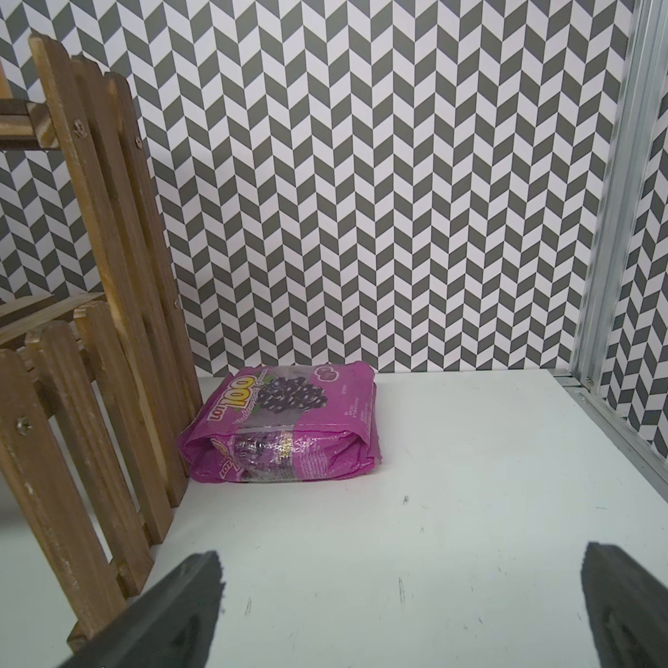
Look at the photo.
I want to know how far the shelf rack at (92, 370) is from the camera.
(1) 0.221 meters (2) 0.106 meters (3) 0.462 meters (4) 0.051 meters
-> 1
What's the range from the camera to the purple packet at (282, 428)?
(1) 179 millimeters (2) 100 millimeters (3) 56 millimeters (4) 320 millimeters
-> 4
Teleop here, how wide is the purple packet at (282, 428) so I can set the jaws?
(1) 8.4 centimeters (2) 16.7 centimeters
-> 2
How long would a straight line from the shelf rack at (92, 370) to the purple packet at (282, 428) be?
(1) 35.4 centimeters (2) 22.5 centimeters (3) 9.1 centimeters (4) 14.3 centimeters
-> 4
